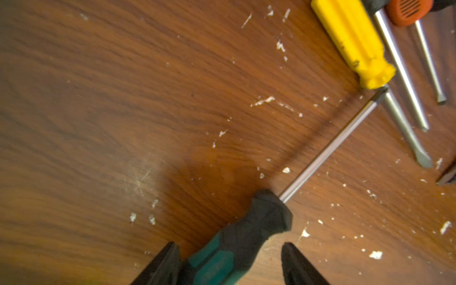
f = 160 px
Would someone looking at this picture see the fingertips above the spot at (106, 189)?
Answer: No.
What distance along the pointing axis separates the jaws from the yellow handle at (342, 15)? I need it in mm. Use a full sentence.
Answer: Depth-wise, along the approach, the yellow handle at (342, 15) lies in front of the fingers by 53 mm.
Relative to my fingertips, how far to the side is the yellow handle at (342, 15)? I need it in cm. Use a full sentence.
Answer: Seen from the wrist camera, the yellow handle at (342, 15) is offset from the fingertips by 6.5 cm right.
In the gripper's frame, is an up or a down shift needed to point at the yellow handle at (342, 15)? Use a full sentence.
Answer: To aim directly at the yellow handle at (342, 15), the end effector must shift, in its own frame, up.
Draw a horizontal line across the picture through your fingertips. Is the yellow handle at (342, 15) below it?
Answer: No.
